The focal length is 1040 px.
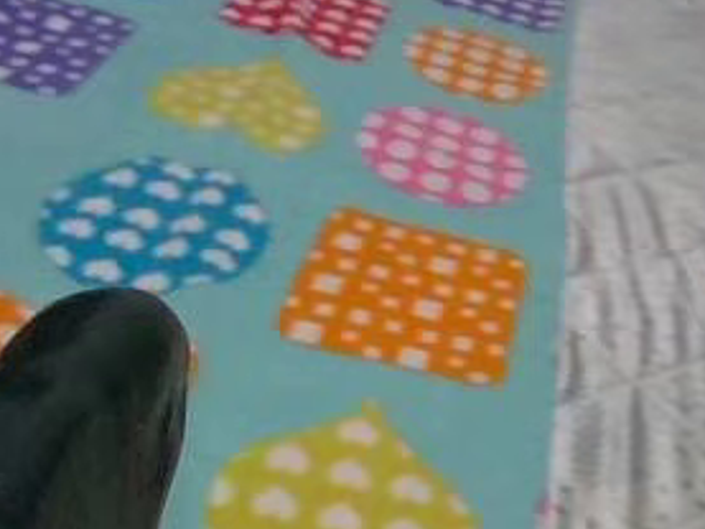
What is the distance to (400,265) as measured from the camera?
651 millimetres

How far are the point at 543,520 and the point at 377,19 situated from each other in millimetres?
547

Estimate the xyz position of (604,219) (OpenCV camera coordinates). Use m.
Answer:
(0.184, -0.033, 0.739)

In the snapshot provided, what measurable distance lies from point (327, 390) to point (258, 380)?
3.6cm

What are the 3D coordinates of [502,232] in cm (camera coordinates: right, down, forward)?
(10.4, -2.2, 70.2)

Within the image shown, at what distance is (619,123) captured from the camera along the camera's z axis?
2.839ft

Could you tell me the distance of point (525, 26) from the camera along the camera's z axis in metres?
0.979

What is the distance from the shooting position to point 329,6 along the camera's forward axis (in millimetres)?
921

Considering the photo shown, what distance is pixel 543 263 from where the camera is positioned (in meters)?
0.683

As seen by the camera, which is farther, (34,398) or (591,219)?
(591,219)

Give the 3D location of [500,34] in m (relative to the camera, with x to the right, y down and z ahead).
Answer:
(0.138, -0.212, 0.950)

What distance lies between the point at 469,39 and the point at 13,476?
899mm

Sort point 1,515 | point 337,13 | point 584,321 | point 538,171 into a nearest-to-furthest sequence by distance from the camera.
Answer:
point 1,515 < point 584,321 < point 538,171 < point 337,13

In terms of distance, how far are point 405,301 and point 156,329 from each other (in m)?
0.532

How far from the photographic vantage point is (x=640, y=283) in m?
0.685

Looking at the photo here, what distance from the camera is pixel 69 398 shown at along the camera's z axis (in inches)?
3.10

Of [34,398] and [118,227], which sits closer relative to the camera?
[34,398]

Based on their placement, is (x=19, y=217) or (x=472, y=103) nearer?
(x=19, y=217)

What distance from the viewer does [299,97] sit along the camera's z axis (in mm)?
791

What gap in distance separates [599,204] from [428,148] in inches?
5.26

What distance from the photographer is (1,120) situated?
0.694 metres

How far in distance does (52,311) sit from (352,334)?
0.500 m

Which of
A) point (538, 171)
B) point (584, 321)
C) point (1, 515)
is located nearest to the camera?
point (1, 515)
